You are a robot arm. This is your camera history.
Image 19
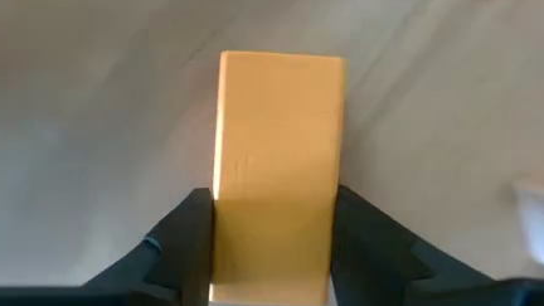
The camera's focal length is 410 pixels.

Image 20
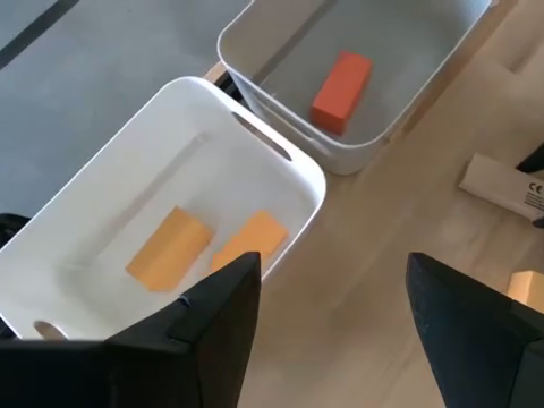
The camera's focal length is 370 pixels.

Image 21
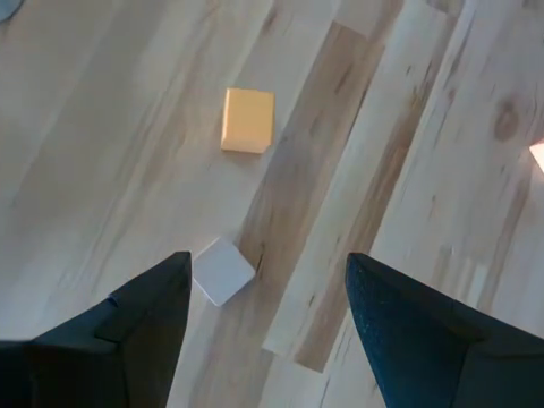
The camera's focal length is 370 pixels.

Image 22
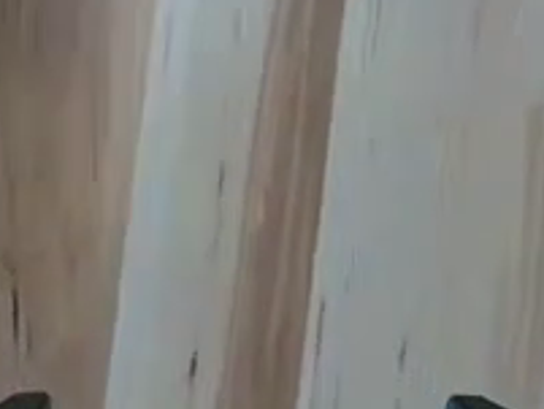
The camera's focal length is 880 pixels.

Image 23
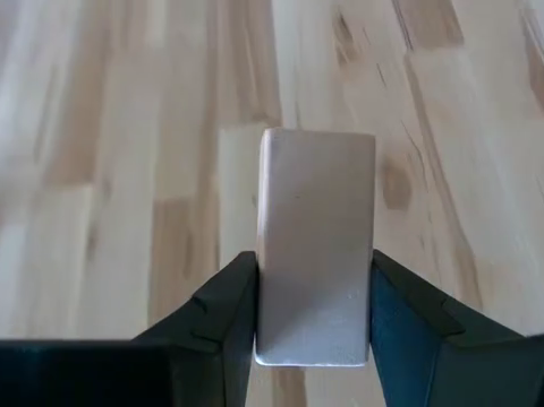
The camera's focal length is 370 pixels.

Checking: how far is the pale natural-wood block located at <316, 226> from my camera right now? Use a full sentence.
The camera is separated from the pale natural-wood block located at <316, 226> by 90 mm.
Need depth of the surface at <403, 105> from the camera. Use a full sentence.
The surface at <403, 105> lies at roughly 236 mm from the camera.
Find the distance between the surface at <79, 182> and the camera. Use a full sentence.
The estimated depth of the surface at <79, 182> from the camera is 249 mm.
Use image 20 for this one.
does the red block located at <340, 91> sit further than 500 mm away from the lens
No
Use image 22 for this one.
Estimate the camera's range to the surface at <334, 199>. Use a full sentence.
From the lens, the surface at <334, 199> is about 205 mm away.
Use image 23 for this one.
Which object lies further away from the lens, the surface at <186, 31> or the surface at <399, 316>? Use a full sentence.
Of the surface at <186, 31> and the surface at <399, 316>, the one sitting further away is the surface at <186, 31>.
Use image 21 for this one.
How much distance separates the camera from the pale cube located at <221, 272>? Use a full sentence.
The distance between the lens and the pale cube located at <221, 272> is 201 mm.
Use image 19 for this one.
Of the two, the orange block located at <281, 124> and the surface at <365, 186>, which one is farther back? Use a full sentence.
Ranking the orange block located at <281, 124> and the surface at <365, 186> by depth, the farther comes out as the surface at <365, 186>.
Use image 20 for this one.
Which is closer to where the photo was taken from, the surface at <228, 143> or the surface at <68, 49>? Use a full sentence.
Looking at the surface at <228, 143> and the surface at <68, 49>, what sits nearer the lens is the surface at <228, 143>.
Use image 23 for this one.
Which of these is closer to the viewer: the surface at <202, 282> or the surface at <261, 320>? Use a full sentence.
For the surface at <202, 282> versus the surface at <261, 320>, closer to the camera is the surface at <261, 320>.
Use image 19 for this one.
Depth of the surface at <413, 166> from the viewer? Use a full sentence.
Relative to the camera, the surface at <413, 166> sits at a depth of 123 mm.
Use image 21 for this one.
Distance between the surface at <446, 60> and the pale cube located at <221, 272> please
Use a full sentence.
In the real scene, the surface at <446, 60> and the pale cube located at <221, 272> are separated by 227 mm, point to point.
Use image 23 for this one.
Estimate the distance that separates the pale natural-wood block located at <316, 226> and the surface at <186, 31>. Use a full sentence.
In the real scene, the pale natural-wood block located at <316, 226> and the surface at <186, 31> are separated by 254 mm, point to point.
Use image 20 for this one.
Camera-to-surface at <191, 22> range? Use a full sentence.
The depth of the surface at <191, 22> is 1401 mm.
